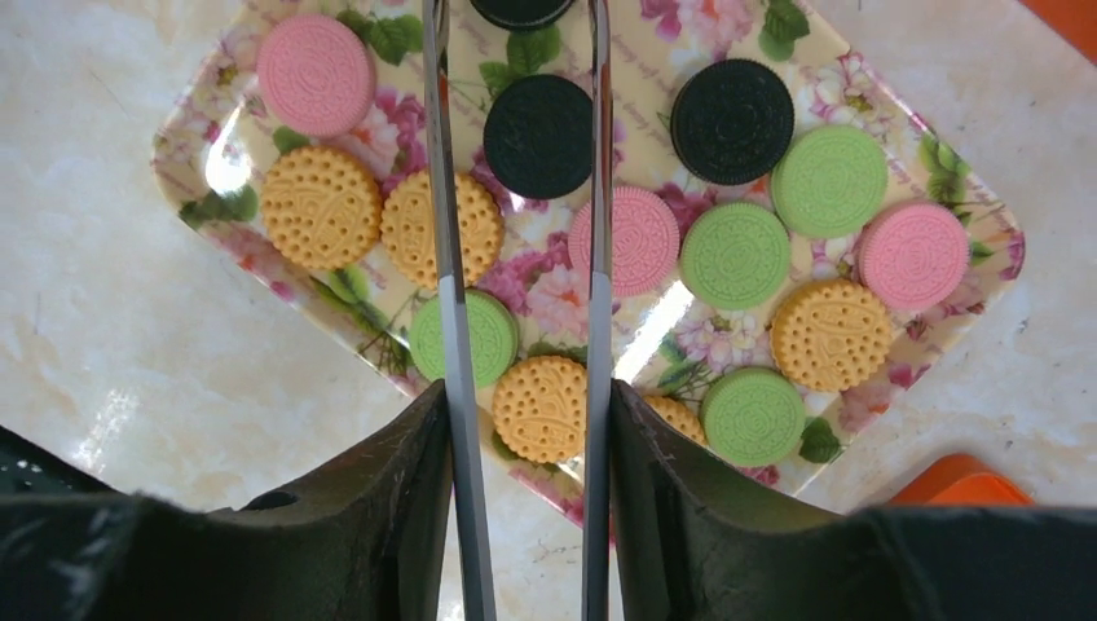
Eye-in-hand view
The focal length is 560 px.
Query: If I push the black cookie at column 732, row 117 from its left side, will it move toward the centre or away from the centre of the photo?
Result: Away from the centre.
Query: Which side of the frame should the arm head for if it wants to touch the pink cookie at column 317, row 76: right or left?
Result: Left.
